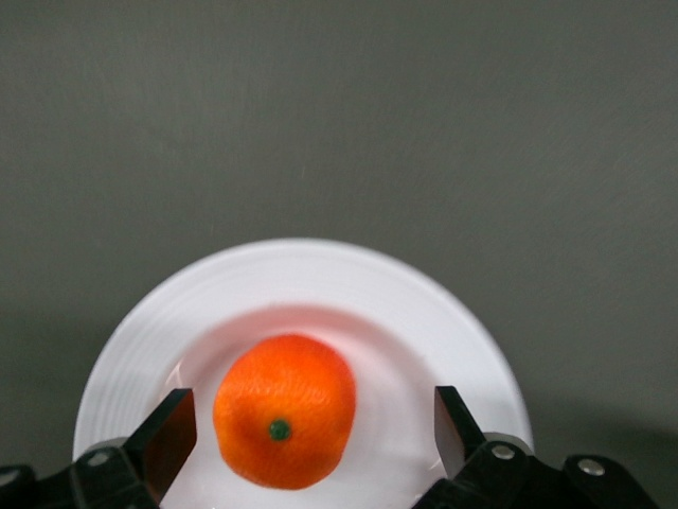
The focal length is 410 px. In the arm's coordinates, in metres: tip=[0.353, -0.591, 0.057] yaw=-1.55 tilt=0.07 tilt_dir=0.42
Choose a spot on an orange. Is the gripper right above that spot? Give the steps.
Orange: pixel (283, 414)
Spot straight below the gripper: (317, 410)
Error right in the picture ≈ -0.014 m
Error up in the picture ≈ -0.001 m
Picture right, in the arm's axes = (cos(yaw), sin(yaw)) = (cos(-1.55), sin(-1.55)) = (0.021, -1.000)
Picture up, in the arm's axes = (-sin(yaw), cos(yaw)) = (1.000, 0.021)
Move = error right × picture right + error up × picture up = -0.014 × (0.021, -1.000) + (-0.001) × (1.000, 0.021) = (-0.001, 0.014) m
New position = tip + move = (0.353, -0.591) + (-0.001, 0.014) = (0.352, -0.577) m
Distance to move = √((-0.001)² + 0.014²) = 0.014 m
Lined up (within 0.02 m)? 0.014 < 0.02, so yes
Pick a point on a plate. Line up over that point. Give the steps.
Plate: pixel (408, 338)
Spot straight below the gripper: (317, 410)
Error right in the picture ≈ 0.041 m
Error up in the picture ≈ 0.023 m
Picture right, in the arm's axes = (cos(yaw), sin(yaw)) = (cos(-1.55), sin(-1.55)) = (0.021, -1.000)
Picture up, in the arm's axes = (-sin(yaw), cos(yaw)) = (1.000, 0.021)
Move = error right × picture right + error up × picture up = 0.041 × (0.021, -1.000) + 0.023 × (1.000, 0.021) = (0.024, -0.041) m
New position = tip + move = (0.353, -0.591) + (0.024, -0.041) = (0.377, -0.632) m
Distance to move = √(0.024² + (-0.041)²) = 0.048 m
Lined up before the move (within 0.02 m)? 0.048 ≥ 0.02, so no
